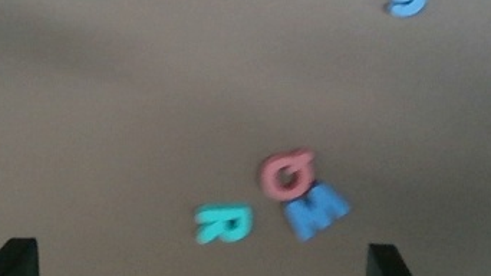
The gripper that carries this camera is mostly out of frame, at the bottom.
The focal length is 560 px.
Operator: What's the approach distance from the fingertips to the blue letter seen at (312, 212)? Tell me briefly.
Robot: 21.6 cm more.
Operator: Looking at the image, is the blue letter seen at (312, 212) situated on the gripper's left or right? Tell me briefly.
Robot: From what I can see, right.
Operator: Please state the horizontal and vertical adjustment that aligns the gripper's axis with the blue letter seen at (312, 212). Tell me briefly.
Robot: You'd move 6.1 cm to the right and 6.2 cm down.
